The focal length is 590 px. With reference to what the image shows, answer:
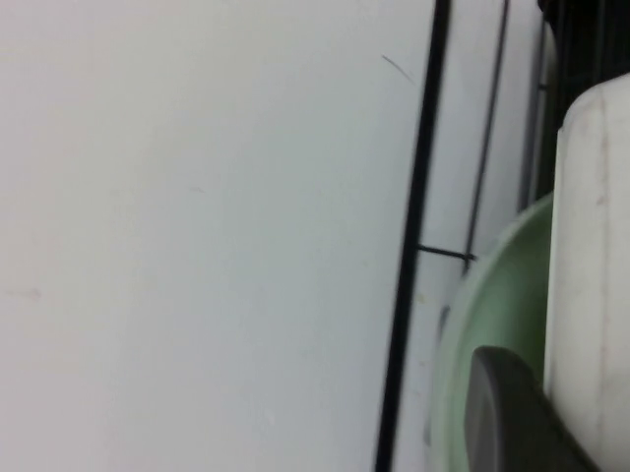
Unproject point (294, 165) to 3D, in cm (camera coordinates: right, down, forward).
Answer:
(-0.9, -4.4, 32.8)

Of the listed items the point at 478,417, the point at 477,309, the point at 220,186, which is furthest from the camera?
the point at 220,186

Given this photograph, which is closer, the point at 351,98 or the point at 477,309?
the point at 477,309

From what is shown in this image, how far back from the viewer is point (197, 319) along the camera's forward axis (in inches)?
11.59

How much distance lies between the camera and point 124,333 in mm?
275

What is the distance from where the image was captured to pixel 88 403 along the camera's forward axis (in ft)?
0.87

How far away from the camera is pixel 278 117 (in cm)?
32.2

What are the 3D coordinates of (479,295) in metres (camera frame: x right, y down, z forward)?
(0.067, 0.021, 0.238)

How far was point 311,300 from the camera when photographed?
0.33 meters

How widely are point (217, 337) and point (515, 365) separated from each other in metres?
0.22

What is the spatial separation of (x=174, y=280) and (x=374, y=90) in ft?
0.55

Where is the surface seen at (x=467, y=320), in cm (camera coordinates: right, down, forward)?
(6.1, 3.0, 23.5)

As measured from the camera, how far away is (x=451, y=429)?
22.7cm

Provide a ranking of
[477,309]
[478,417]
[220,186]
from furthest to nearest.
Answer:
[220,186], [477,309], [478,417]

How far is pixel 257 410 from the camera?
1.028 feet

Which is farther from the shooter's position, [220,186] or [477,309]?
[220,186]

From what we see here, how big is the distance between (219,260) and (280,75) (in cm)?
10.6

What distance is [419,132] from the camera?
379mm

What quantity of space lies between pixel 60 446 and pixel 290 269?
139 millimetres

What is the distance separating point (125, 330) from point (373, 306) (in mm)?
149

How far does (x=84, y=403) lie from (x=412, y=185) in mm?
226

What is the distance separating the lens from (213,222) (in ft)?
0.98
